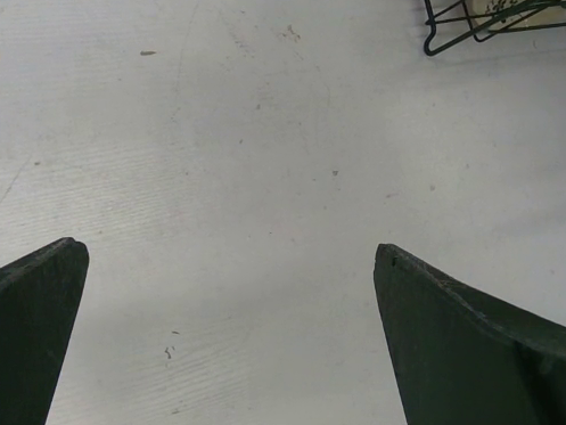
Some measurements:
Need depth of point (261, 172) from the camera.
408 millimeters
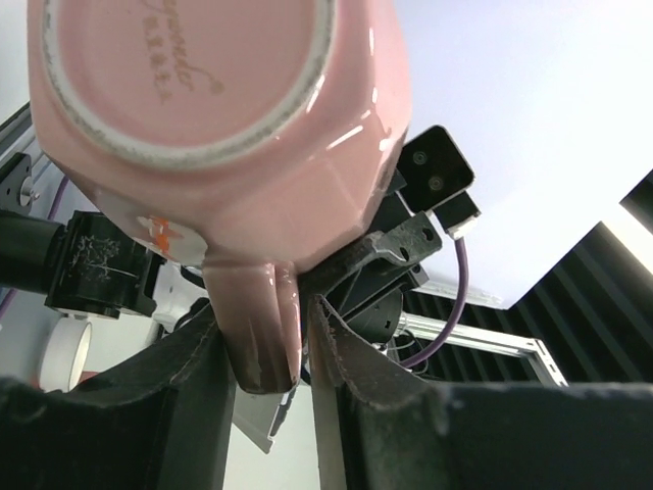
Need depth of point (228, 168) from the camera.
81 millimeters
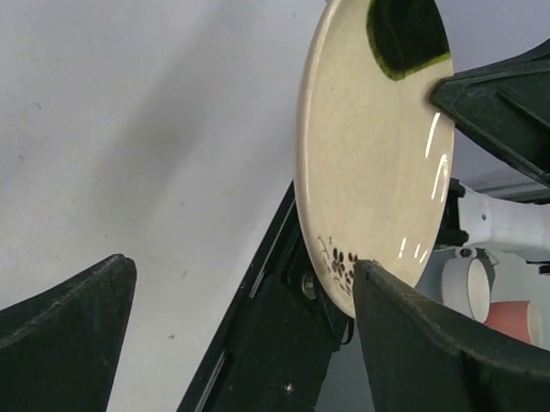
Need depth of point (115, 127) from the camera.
344 millimeters
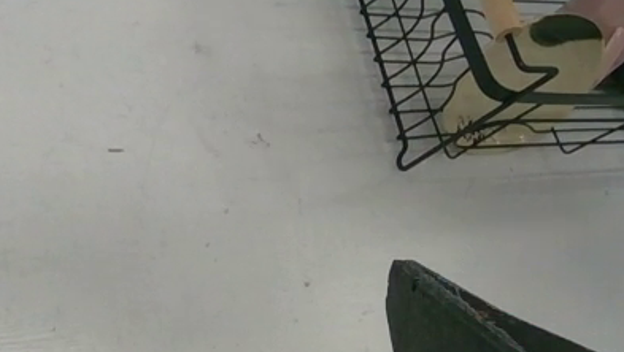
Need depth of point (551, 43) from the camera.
619 millimeters
